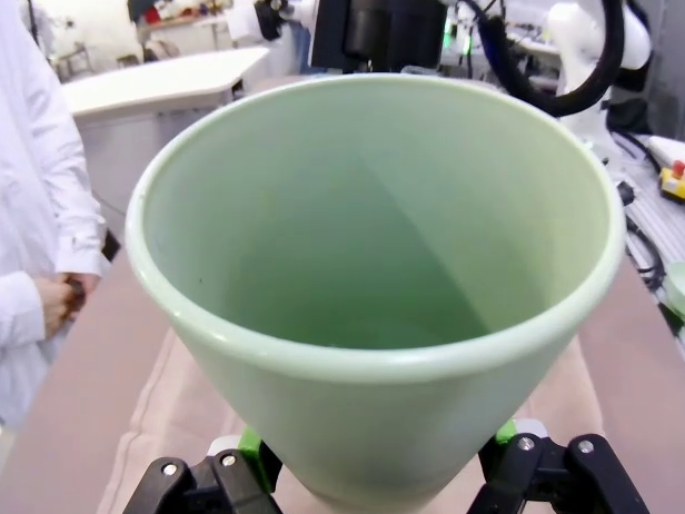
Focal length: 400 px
Q1. i need the depth for the green cup located at (x=380, y=267)
A1. 136 mm

Q2. I want to know how far the point at (x=58, y=272) is from the camera.
A2. 469 mm

Q3. camera to the point at (x=232, y=70) distance pls
A3. 1168 mm

Q4. the depth at the point at (x=666, y=435)?
A4. 226 mm

